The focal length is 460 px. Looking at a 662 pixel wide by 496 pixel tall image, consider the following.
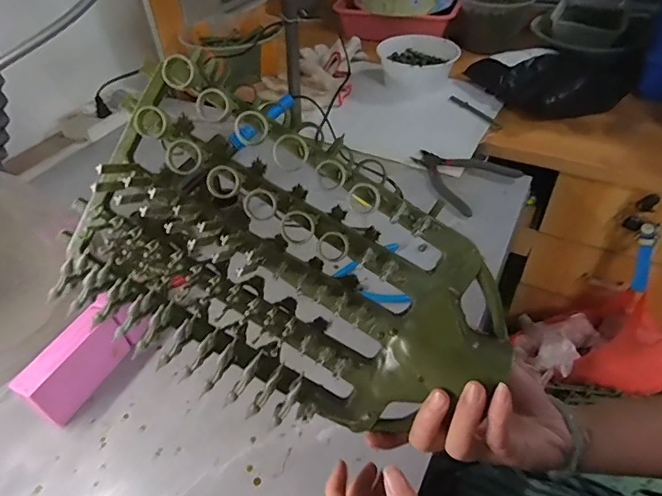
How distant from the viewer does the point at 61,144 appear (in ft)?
3.063

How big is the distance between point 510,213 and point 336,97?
1.370 feet

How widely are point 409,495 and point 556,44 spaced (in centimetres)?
99.4

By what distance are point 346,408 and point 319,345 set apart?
58 mm

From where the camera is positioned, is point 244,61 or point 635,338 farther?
point 244,61

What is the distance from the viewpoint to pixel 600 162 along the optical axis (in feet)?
2.534

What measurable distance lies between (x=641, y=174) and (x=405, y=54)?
53.4 centimetres

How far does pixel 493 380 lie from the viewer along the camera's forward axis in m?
0.315

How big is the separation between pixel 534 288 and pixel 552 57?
18.72 inches

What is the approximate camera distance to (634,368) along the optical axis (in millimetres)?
872

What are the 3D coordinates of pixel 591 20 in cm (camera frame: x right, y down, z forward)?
(62.1, -54.1, 109.7)

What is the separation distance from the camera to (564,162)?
0.791 meters

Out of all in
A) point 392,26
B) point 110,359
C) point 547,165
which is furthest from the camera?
point 392,26

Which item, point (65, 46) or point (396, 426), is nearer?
point (396, 426)

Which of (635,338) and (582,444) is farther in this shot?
(635,338)

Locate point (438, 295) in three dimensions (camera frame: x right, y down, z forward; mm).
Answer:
(79, 35, 338)

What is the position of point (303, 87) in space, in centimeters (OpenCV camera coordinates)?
(-5.7, -33.3, 95.4)

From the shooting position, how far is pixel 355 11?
1142 mm

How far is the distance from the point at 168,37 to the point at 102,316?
2.898 feet

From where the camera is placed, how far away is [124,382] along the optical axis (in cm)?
51.7

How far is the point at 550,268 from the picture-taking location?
94.5cm

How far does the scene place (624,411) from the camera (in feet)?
1.232

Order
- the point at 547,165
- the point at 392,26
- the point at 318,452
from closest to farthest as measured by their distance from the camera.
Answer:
the point at 318,452, the point at 547,165, the point at 392,26
